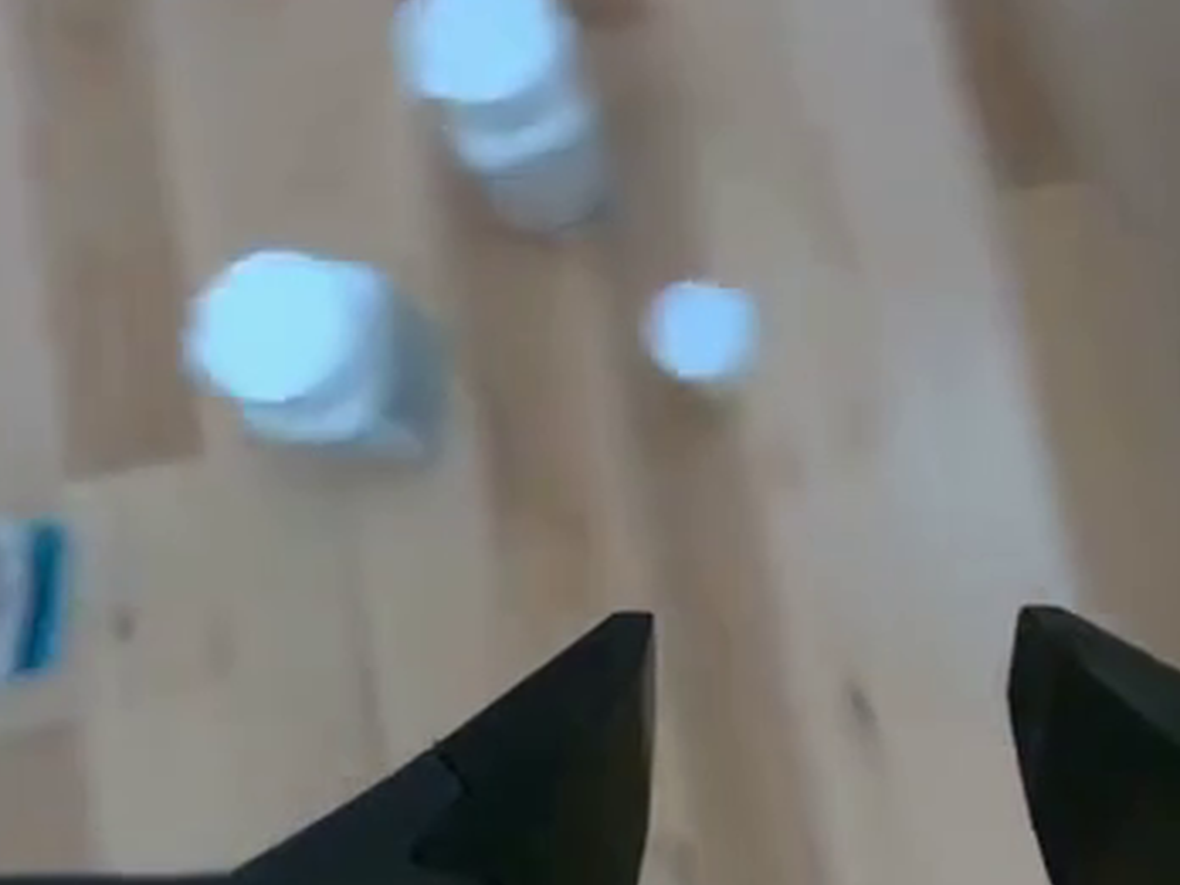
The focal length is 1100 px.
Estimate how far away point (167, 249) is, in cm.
36.6
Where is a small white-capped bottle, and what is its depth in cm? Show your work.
Location: (483, 22)
Opposite edges: (448, 136), (578, 49)
Span in pixels = √((578 − 448)² + (136 − 49)²) = 156 px
Physical span ≈ 4.1 cm
Distance from the camera = focal length × physical span / span in pixels = 1100 × 4.1 / 156 = 28.9 cm
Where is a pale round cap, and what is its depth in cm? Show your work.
Location: (700, 323)
Opposite edges: (701, 283), (701, 384)
Span in pixels = 384 − 283 = 101 px
Physical span ≈ 2.7 cm
Distance from the camera = focal length × physical span / span in pixels = 1100 × 2.7 / 101 = 29.4 cm
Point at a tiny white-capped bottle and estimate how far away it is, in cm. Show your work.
Location: (306, 344)
Opposite edges: (303, 441), (329, 260)
Span in pixels = √((329 − 303)² + (441 − 260)²) = 183 px
Physical span ≈ 4.8 cm
Distance from the camera = focal length × physical span / span in pixels = 1100 × 4.8 / 183 = 28.9 cm
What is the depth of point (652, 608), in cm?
34.4
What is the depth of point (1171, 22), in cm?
36.5
